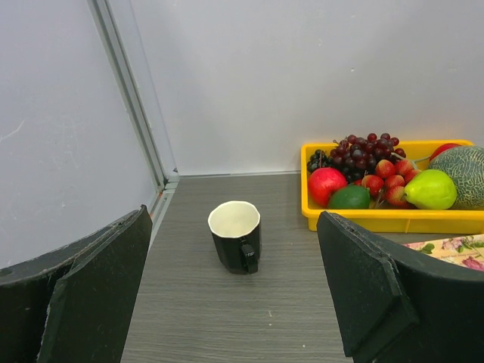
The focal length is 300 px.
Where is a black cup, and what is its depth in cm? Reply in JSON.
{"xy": [234, 222], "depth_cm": 51.3}
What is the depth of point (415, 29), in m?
0.557
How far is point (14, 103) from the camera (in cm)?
39.3
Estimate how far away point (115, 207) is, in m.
0.610
